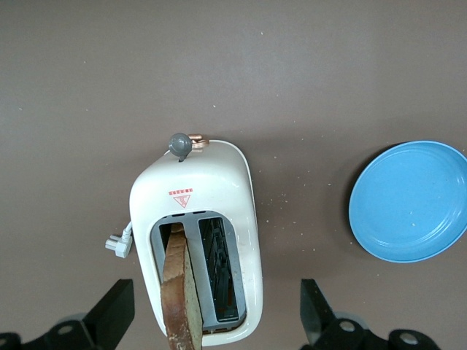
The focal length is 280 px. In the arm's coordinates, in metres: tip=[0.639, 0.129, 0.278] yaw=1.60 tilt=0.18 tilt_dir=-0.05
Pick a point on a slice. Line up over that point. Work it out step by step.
Slice: pixel (180, 292)
Going straight down, the gripper lands at: (227, 206)
Gap right in the picture ≈ -0.039 m
Gap up in the picture ≈ -0.055 m
Picture right, in the arm's axes = (cos(yaw), sin(yaw)) = (cos(1.60), sin(1.60)) = (-0.029, 1.000)
Picture up, in the arm's axes = (-sin(yaw), cos(yaw)) = (-1.000, -0.029)
Move = gap right × picture right + gap up × picture up = -0.039 × (-0.029, 1.000) + (-0.055) × (-1.000, -0.029) = (0.056, -0.037) m
New position = tip + move = (0.639, 0.129) + (0.056, -0.037) = (0.695, 0.092) m
Distance to move = √(0.056² + (-0.037)²) = 0.067 m
Lined up already (within 0.02 m)? 0.067 ≥ 0.02, so no
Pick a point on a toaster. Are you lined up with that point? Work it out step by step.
Toaster: pixel (219, 189)
Going straight down, the gripper lands at: (227, 206)
Gap right in the picture ≈ -0.007 m
Gap up in the picture ≈ 0.017 m
Picture right, in the arm's axes = (cos(yaw), sin(yaw)) = (cos(1.60), sin(1.60)) = (-0.029, 1.000)
Picture up, in the arm's axes = (-sin(yaw), cos(yaw)) = (-1.000, -0.029)
Move = gap right × picture right + gap up × picture up = -0.007 × (-0.029, 1.000) + 0.017 × (-1.000, -0.029) = (-0.017, -0.007) m
New position = tip + move = (0.639, 0.129) + (-0.017, -0.007) = (0.622, 0.122) m
Distance to move = √((-0.017)² + (-0.007)²) = 0.018 m
Lined up (within 0.02 m)? 0.018 < 0.02, so yes
